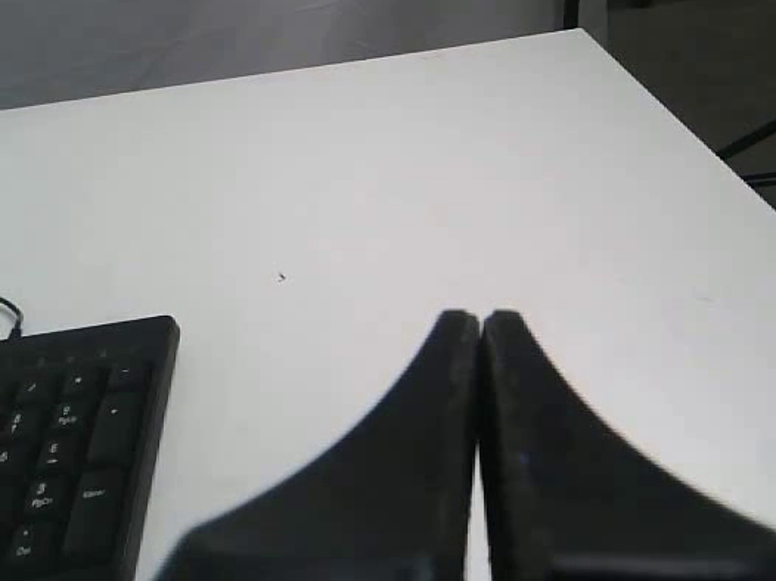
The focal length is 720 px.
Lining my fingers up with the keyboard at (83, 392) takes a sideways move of 17.4 centimeters left.
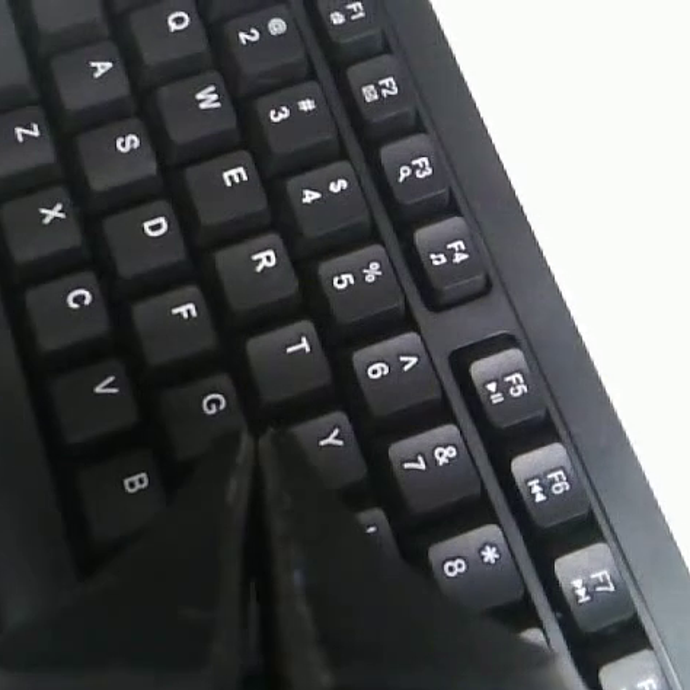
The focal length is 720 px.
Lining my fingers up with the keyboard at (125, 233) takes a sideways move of 2.6 centimeters left.
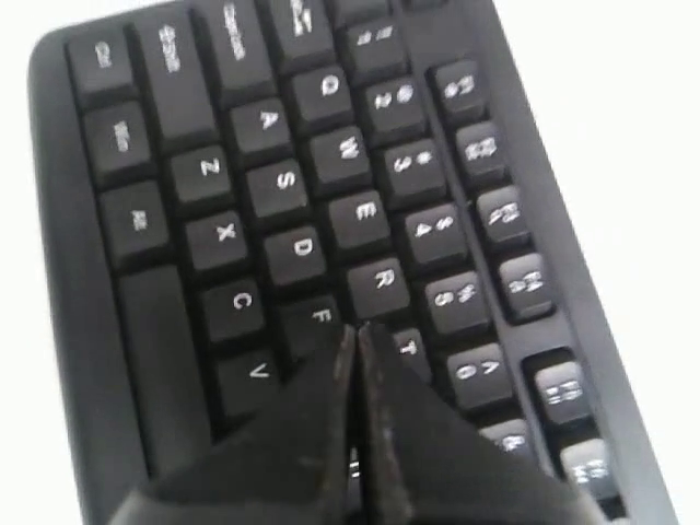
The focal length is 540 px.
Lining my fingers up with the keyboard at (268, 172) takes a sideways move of 2.3 centimeters left.
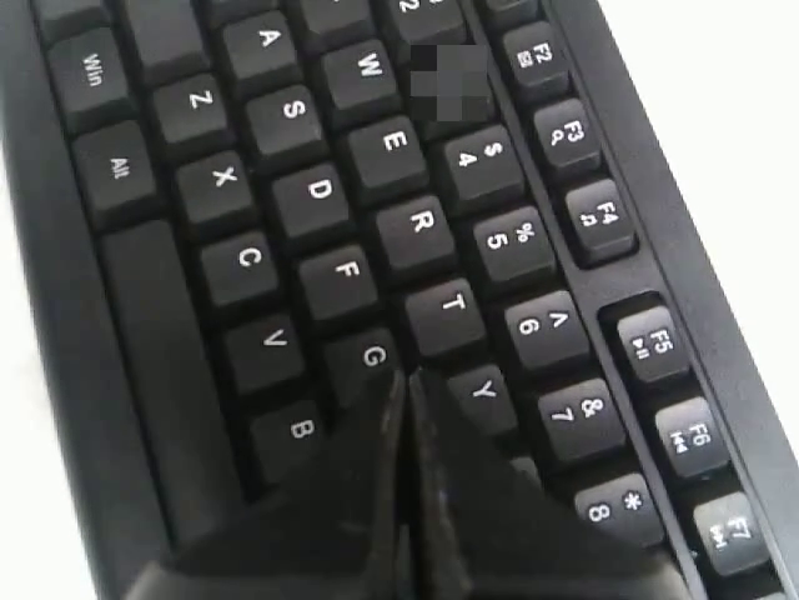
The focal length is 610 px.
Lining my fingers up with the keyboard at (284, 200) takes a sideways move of 2.6 centimeters left.
